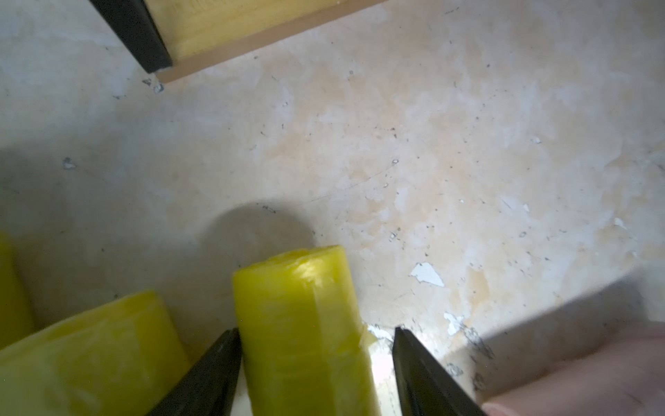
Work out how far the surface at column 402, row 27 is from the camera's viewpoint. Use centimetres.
14.7
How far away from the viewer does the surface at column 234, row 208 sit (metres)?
0.121
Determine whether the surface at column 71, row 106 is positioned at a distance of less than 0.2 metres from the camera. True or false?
True
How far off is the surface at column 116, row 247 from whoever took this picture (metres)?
0.111
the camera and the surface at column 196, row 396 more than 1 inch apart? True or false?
True
